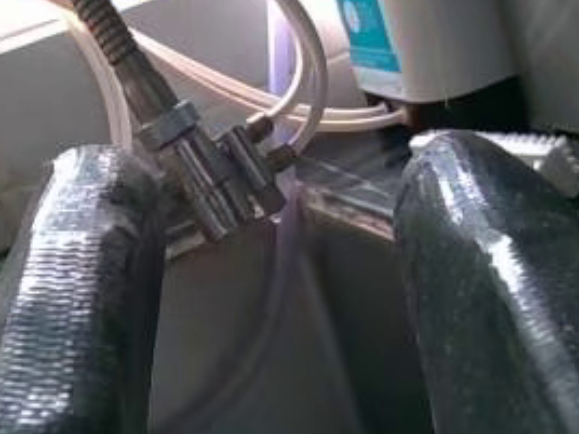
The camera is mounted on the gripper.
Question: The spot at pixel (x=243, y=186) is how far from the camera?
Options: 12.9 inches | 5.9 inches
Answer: 12.9 inches

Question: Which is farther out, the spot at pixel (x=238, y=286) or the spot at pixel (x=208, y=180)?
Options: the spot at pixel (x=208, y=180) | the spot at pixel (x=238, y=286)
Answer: the spot at pixel (x=238, y=286)

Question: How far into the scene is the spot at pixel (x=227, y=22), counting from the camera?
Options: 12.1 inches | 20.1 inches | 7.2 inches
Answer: 20.1 inches

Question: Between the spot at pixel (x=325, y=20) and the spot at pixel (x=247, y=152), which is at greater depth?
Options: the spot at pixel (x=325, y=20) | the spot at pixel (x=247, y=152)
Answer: the spot at pixel (x=325, y=20)

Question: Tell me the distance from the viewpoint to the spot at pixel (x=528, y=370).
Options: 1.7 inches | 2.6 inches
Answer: 2.6 inches

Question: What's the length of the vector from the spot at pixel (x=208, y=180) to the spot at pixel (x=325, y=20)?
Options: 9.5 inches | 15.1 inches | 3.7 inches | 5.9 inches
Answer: 9.5 inches

